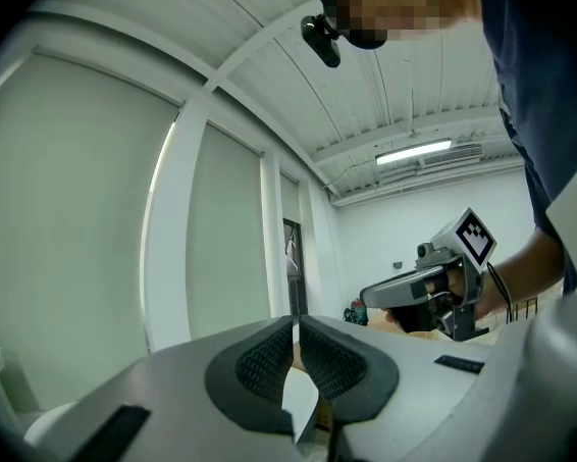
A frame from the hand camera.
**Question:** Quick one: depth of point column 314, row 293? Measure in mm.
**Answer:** From the viewpoint of this photo, point column 314, row 293 is 1970 millimetres away.

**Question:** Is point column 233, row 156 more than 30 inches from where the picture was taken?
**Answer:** Yes.

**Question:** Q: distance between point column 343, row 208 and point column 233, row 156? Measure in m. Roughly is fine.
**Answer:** In the real scene, point column 343, row 208 and point column 233, row 156 are separated by 2.66 metres, point to point.

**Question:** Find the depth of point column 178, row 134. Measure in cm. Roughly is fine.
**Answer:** Point column 178, row 134 sits 81 centimetres from the camera.

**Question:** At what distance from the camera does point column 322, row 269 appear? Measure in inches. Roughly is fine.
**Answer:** From where the picture was taken, point column 322, row 269 is about 83 inches away.

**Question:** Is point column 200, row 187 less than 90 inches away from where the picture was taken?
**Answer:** Yes.

